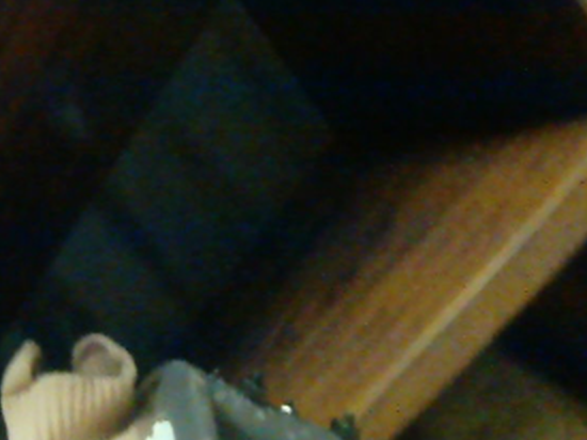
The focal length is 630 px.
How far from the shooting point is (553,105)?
0.175m

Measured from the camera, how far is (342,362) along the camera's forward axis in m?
0.180

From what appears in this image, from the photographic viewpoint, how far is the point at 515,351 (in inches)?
12.42

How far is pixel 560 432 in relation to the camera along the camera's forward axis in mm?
270

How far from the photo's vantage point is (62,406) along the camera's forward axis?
0.167 m

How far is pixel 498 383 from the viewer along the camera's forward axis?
309 millimetres

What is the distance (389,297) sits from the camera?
0.185 meters

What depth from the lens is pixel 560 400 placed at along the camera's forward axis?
0.281 meters
